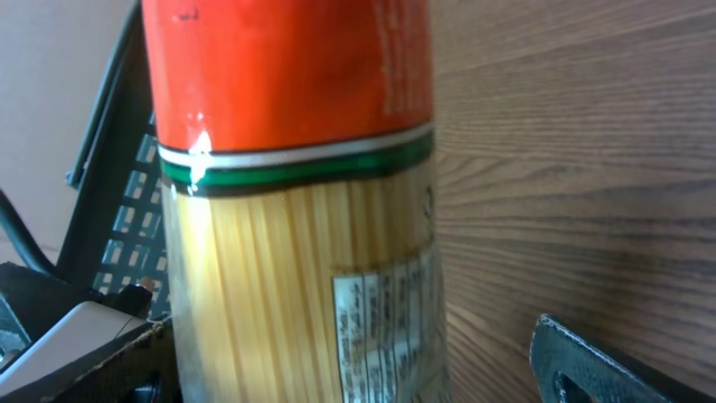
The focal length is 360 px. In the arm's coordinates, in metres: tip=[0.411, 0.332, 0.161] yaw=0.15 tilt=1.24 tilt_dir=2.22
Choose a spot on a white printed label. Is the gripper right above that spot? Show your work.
White printed label: at (388, 326)
Where the gripper would land: (632, 377)
Error right in the image ≈ 0.028 m (measured in the arm's xy plane; from this camera angle, the point appears left of the landing spot)
Error up in the image ≈ -0.005 m (measured in the arm's xy plane; from this camera angle, the point appears above the landing spot)
Image right, in the arm's axes = (cos(yaw), sin(yaw)) = (cos(0.15), sin(0.15)) = (0.989, 0.149)
Image up, in the arm's axes = (-sin(yaw), cos(yaw)) = (-0.149, 0.989)
Move = error right × image right + error up × image up = 0.028 × (0.989, 0.149) + (-0.005) × (-0.149, 0.989) = (0.028, -0.001) m
New position = tip + move = (0.411, 0.332) + (0.028, -0.001) = (0.439, 0.331) m
Distance to move = √(0.028² + (-0.001)²) = 0.028 m
Lined up (within 0.02 m)? 0.028 ≥ 0.02, so no
